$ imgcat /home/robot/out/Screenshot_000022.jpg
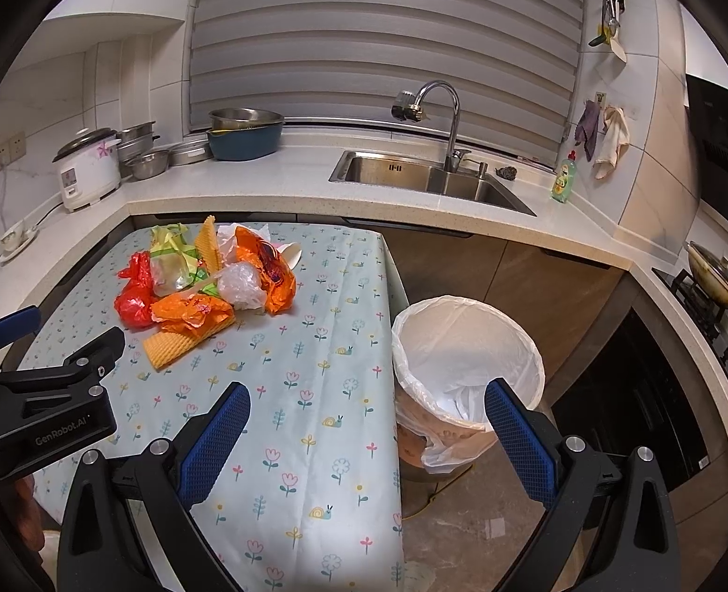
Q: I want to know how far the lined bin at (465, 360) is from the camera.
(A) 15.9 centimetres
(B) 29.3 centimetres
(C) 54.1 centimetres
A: C
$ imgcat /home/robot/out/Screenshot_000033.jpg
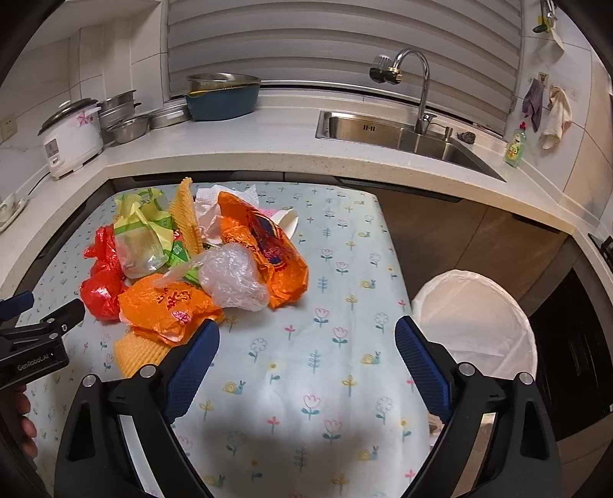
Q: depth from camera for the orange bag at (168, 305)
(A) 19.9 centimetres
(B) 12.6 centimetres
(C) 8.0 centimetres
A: A
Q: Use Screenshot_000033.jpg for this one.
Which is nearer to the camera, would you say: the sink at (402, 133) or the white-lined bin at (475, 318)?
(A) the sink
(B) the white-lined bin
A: B
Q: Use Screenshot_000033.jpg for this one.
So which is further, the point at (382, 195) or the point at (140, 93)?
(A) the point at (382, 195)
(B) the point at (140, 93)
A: B
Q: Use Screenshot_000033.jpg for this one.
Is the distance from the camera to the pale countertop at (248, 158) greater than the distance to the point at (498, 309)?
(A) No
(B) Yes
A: B
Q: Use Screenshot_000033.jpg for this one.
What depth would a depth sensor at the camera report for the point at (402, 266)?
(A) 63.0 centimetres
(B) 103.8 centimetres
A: A
